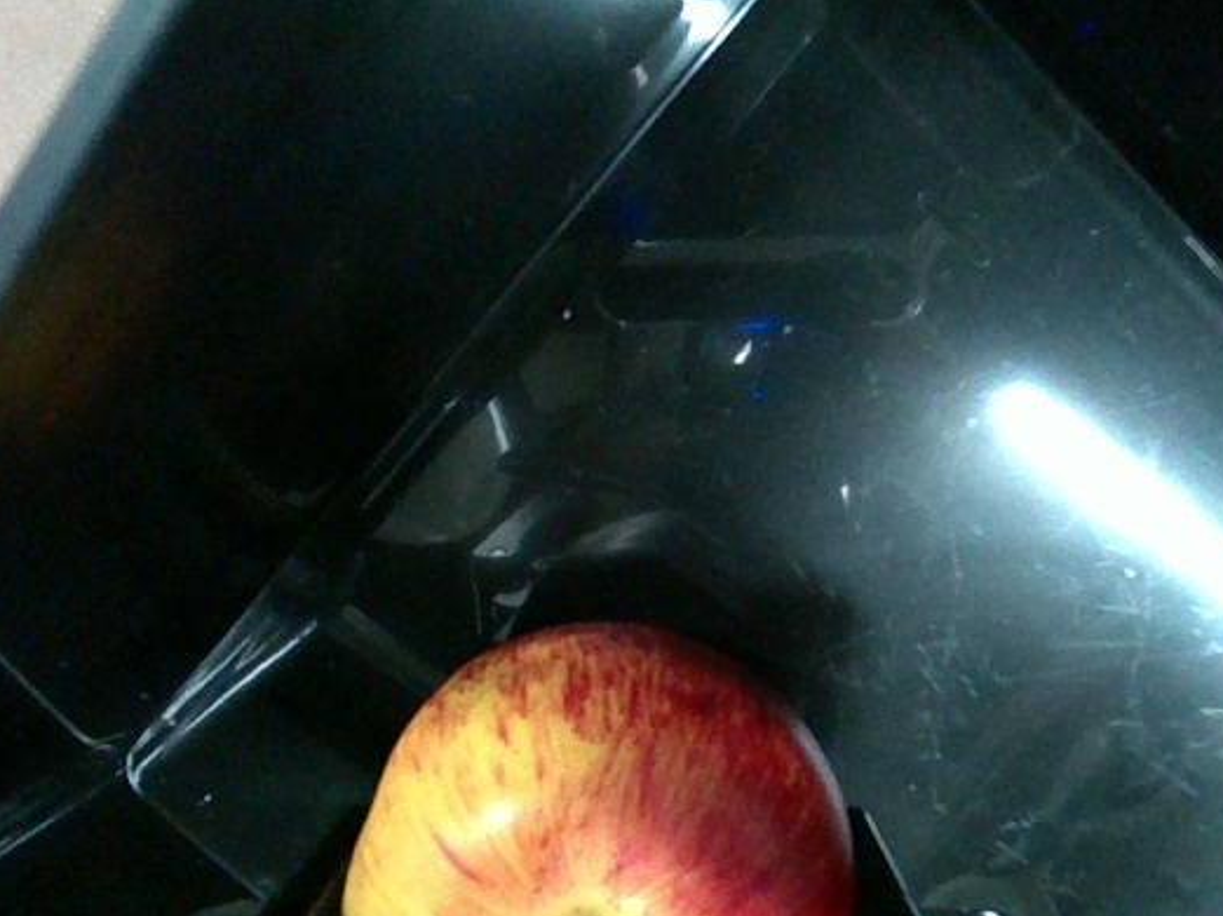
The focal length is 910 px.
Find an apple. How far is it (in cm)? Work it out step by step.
Location: (599, 886)
Edges: (353, 854), (850, 854)
Size in pixels = 850 - 353 = 497 px
Real size ≈ 6.6 cm
Distance = focal length × real size / size in pixels = 910 × 6.6 / 497 = 12.1 cm
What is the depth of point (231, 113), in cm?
6.9
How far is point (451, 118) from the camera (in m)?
0.101
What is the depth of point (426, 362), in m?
0.161
